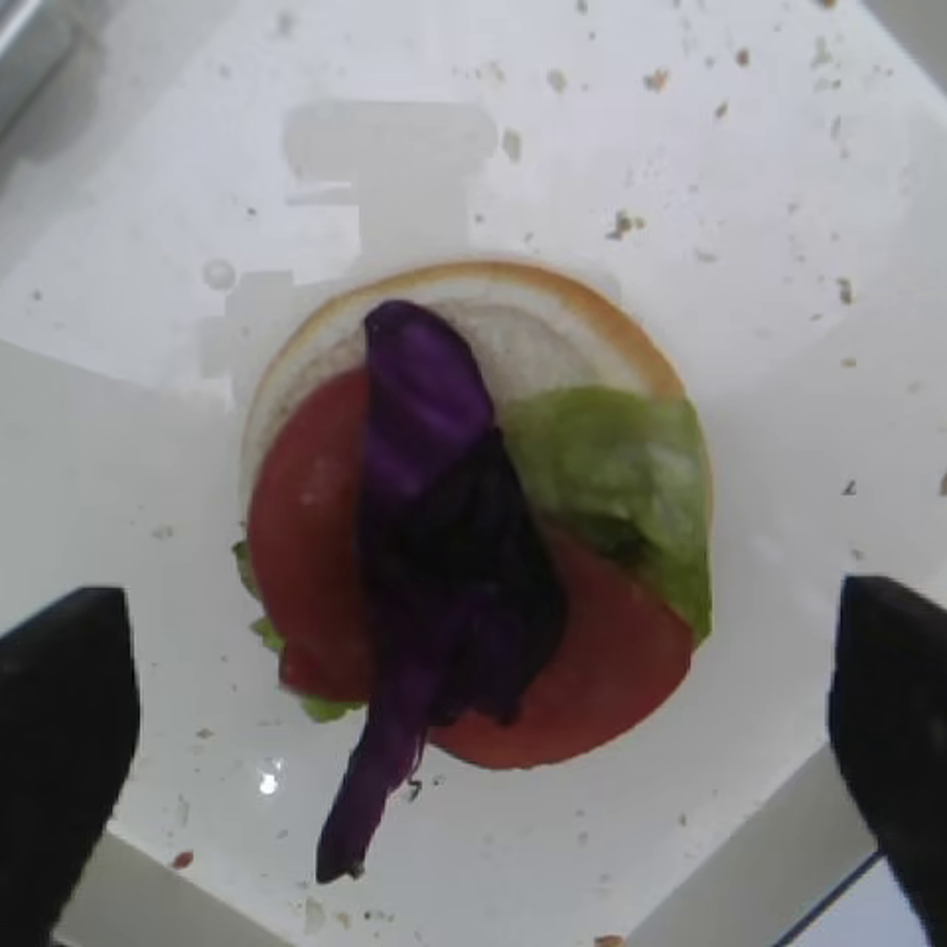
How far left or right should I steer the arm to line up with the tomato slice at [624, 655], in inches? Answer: From here, 1.0 inches to the right.
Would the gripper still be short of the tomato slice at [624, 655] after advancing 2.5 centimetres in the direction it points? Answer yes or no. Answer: Yes
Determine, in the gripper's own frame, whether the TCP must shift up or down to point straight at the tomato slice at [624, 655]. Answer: The gripper should go down.
